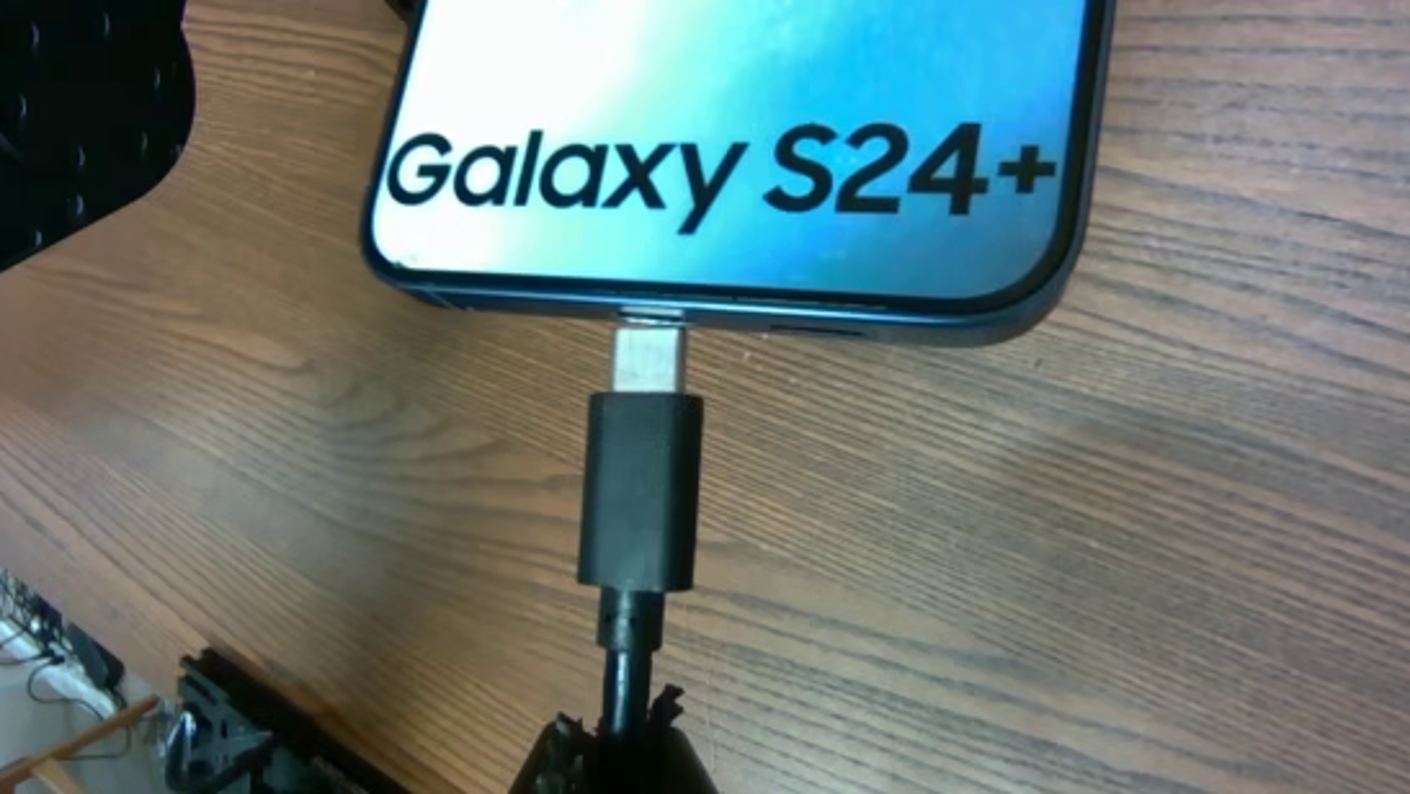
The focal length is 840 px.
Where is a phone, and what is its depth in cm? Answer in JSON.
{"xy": [802, 166], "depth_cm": 7.9}
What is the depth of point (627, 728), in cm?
8.6
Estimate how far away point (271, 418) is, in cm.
46.3
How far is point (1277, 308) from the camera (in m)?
0.232
